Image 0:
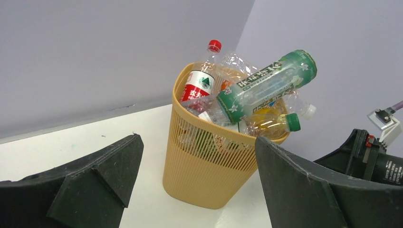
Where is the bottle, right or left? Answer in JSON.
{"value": "right"}
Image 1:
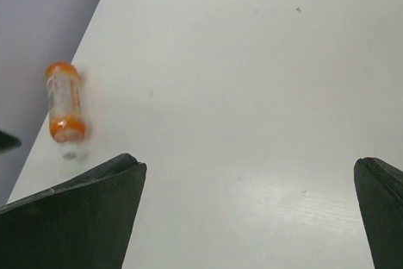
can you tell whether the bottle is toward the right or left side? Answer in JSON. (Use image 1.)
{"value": "left"}
